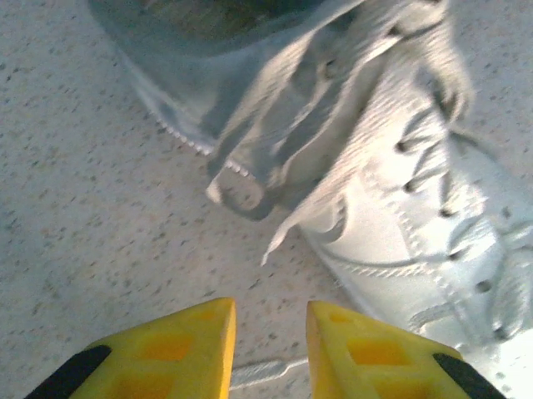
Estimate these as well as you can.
Where do I need to move, side to side and up and down, to be pointing at the shoe in millimeters? Number only. Count right and up as positive.
+9, +58
how far ahead along the gripper direction is the shoe
Measure in millimeters. Number only.
21
